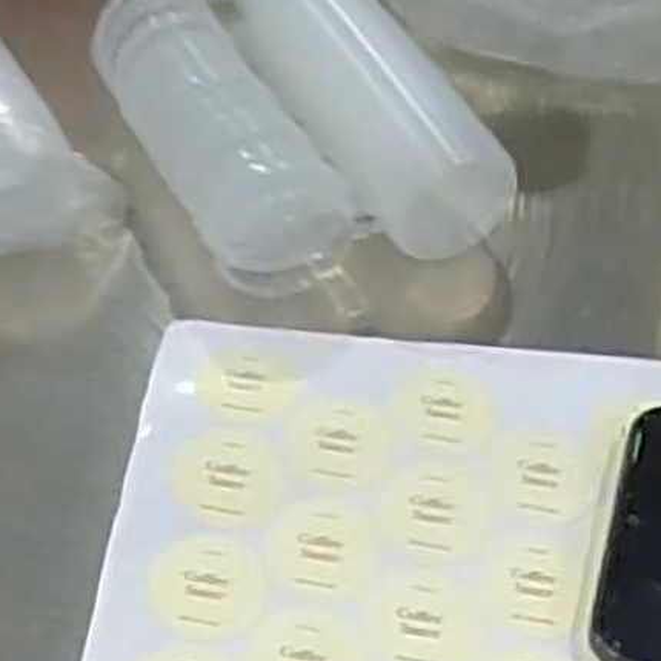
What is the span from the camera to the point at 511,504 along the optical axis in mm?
316

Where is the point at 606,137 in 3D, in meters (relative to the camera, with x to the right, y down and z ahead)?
(0.086, -0.060, 0.409)

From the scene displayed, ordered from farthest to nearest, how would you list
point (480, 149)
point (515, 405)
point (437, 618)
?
1. point (480, 149)
2. point (515, 405)
3. point (437, 618)

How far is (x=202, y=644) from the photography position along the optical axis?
0.285 m

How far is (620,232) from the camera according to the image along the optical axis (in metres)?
0.387

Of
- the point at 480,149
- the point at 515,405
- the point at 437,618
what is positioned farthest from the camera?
the point at 480,149

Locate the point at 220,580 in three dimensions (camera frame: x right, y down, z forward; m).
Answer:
(-0.028, 0.063, 0.297)

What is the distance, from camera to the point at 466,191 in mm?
367

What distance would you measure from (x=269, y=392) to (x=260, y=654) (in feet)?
0.253

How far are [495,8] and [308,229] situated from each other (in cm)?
12.2

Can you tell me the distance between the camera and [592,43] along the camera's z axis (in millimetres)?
432

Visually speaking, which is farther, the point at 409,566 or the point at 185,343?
the point at 185,343

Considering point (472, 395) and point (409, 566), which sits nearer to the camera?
point (409, 566)

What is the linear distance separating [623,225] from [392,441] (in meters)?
0.114

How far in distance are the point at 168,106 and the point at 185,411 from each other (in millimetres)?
103

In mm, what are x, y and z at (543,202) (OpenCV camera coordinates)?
(65, -39, 393)

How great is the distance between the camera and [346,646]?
29.0 centimetres

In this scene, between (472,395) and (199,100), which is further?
(199,100)

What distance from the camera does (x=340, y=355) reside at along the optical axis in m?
0.346

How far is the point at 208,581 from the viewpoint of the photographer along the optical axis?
0.296m

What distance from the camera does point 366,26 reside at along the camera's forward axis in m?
0.396

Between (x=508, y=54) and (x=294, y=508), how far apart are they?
0.642 feet
